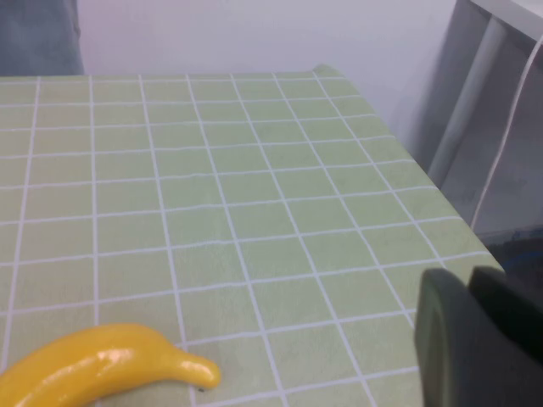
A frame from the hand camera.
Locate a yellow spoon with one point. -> not in this picture
